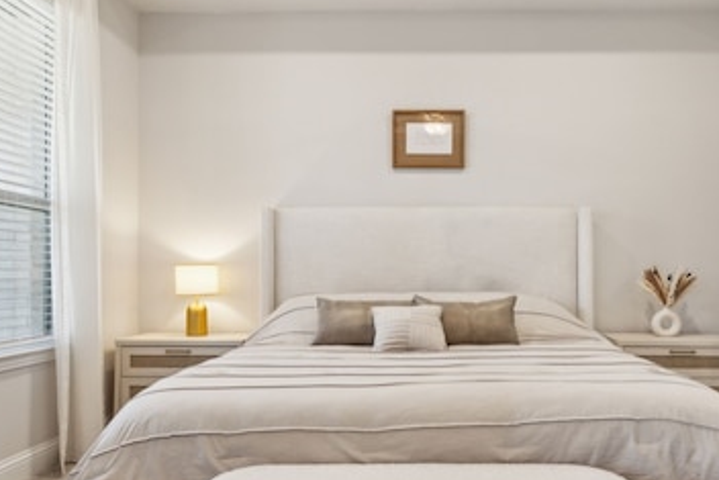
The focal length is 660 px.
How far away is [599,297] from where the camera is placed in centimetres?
409

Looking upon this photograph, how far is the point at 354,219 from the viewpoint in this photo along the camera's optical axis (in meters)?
4.09

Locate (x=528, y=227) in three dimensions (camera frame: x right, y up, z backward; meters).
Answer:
(1.04, 0.07, -3.98)

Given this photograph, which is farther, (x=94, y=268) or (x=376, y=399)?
(x=94, y=268)

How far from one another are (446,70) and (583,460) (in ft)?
9.82

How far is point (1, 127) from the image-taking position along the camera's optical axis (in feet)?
10.7

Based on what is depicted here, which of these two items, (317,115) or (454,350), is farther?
(317,115)

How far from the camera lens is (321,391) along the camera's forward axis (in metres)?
2.02

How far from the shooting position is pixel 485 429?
1851 millimetres

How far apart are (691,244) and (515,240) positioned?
1.18m

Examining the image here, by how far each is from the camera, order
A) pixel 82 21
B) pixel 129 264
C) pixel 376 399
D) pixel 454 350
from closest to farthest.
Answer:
pixel 376 399 < pixel 454 350 < pixel 82 21 < pixel 129 264

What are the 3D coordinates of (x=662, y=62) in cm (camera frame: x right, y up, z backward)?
(195, 114, -412)

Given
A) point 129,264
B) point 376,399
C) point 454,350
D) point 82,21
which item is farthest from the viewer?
point 129,264

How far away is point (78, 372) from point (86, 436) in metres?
0.33

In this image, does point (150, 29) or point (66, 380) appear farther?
point (150, 29)

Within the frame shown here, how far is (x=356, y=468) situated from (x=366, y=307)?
1686 millimetres

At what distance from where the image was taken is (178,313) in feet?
14.3

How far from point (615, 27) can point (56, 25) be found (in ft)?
10.5

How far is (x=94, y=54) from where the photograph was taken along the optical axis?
3708 mm

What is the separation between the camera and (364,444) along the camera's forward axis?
187 centimetres

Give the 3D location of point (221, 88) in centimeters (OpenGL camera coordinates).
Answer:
(-86, 96, -441)

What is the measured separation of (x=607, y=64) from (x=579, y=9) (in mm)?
390

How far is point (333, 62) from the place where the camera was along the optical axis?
4.32 meters
